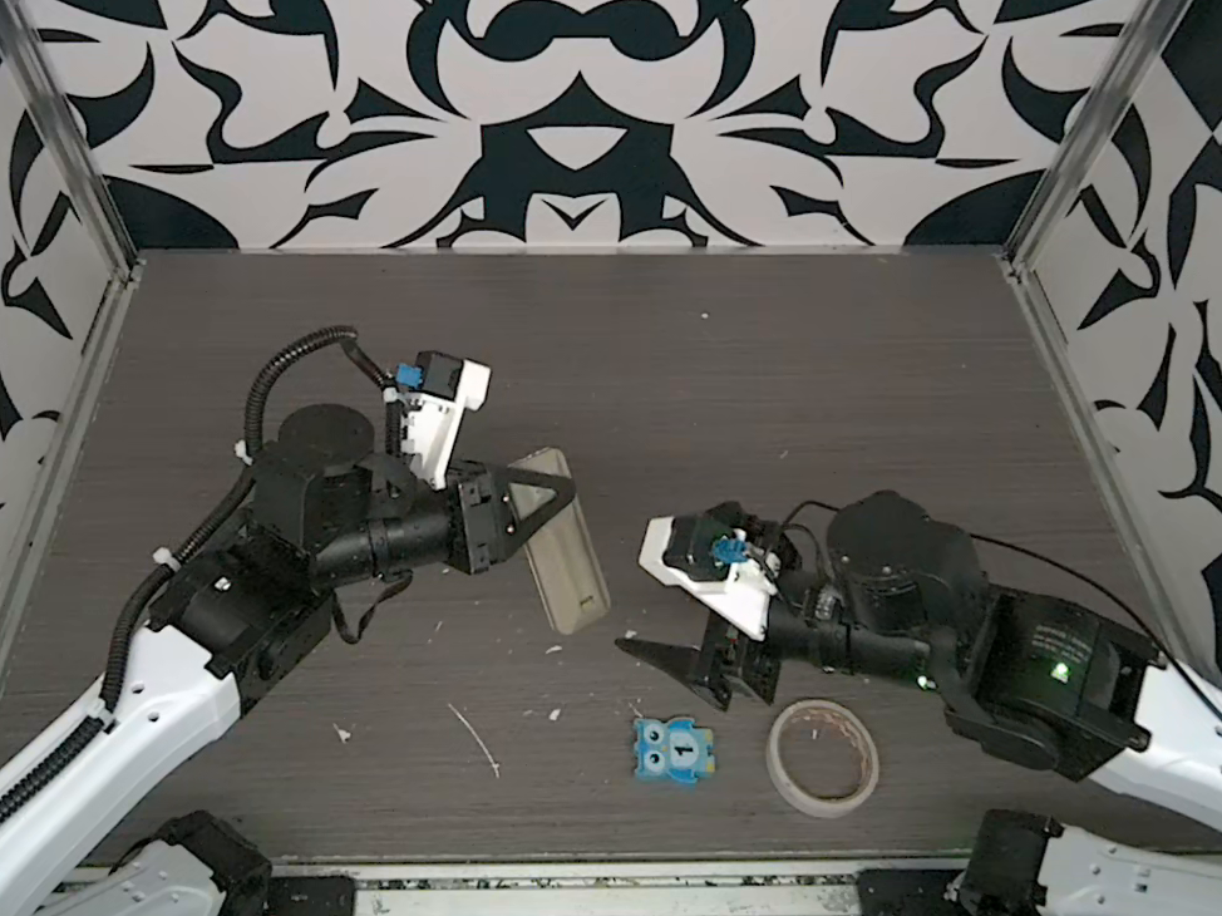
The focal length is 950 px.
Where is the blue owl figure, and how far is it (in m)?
(681, 748), 0.828 m
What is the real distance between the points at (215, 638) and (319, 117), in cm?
73.1
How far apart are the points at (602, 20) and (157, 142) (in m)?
0.54
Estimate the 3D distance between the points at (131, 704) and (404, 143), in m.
0.78
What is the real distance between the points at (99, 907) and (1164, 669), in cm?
60.6
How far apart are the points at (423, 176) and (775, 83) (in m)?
0.43
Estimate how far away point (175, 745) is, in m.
0.51
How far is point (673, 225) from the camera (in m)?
1.23
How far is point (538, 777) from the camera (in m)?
0.83
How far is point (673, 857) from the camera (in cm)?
80.8
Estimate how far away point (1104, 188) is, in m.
1.13
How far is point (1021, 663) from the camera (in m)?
0.49
